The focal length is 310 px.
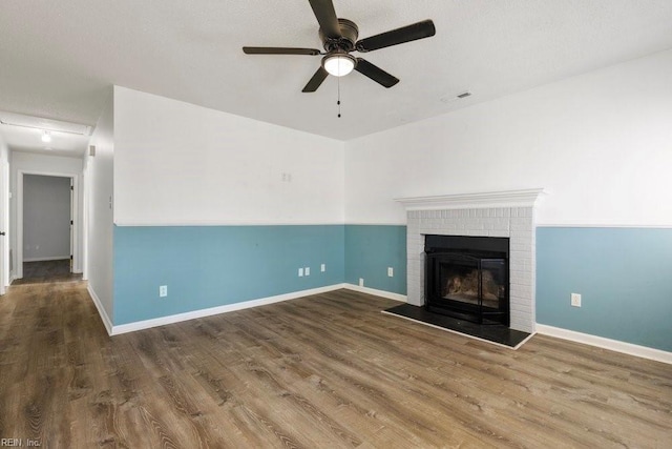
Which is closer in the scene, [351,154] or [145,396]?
[145,396]

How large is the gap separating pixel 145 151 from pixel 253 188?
132 centimetres

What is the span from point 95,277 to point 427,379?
15.6 feet

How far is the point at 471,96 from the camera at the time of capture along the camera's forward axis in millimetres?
3373

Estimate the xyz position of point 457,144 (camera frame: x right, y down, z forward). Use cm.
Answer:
(151, -99, 383)

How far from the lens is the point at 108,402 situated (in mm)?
1977

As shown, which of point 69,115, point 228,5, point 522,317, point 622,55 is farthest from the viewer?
point 69,115

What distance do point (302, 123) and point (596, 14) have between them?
10.4 ft

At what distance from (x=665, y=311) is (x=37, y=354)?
17.4ft

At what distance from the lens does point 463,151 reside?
3.78m

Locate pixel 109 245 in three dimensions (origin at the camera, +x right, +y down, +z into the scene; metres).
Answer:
(-2.50, 0.23, 3.40)

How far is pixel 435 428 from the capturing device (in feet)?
5.69

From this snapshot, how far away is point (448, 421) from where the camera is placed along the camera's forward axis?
1798mm

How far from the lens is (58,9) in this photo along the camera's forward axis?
6.65 feet

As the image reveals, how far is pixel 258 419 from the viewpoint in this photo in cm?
182

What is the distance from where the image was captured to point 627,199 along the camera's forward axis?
106 inches

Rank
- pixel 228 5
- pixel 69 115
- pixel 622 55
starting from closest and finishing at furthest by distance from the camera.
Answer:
pixel 228 5, pixel 622 55, pixel 69 115

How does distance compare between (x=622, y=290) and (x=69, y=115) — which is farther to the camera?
(x=69, y=115)

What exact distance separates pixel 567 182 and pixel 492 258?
40.5 inches

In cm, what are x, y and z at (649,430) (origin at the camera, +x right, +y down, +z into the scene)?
(175, 115, 171)

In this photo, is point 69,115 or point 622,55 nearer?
point 622,55

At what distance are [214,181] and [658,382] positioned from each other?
14.7 ft

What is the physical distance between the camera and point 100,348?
280 centimetres
